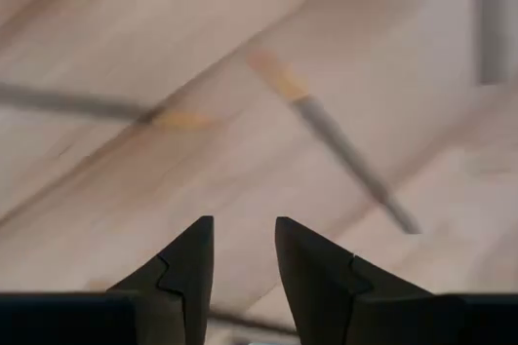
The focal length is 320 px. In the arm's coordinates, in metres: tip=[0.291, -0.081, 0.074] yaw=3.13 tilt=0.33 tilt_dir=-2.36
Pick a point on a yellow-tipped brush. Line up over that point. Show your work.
Yellow-tipped brush: pixel (332, 137)
Spot straight below the gripper: (202, 194)
Gap right in the picture ≈ 0.084 m
Gap up in the picture ≈ 0.034 m
Picture right, in the arm's axes = (cos(yaw), sin(yaw)) = (cos(3.13), sin(3.13)) = (-1.000, 0.012)
Picture up, in the arm's axes = (-sin(yaw), cos(yaw)) = (-0.012, -1.000)
Move = gap right × picture right + gap up × picture up = 0.084 × (-1.000, 0.012) + 0.034 × (-0.012, -1.000) = (-0.084, -0.033) m
New position = tip + move = (0.291, -0.081) + (-0.084, -0.033) = (0.207, -0.114) m
Length of the move = √((-0.084)² + (-0.033)²) = 0.090 m
Already lined up (within 0.02 m)? 0.090 ≥ 0.02, so no
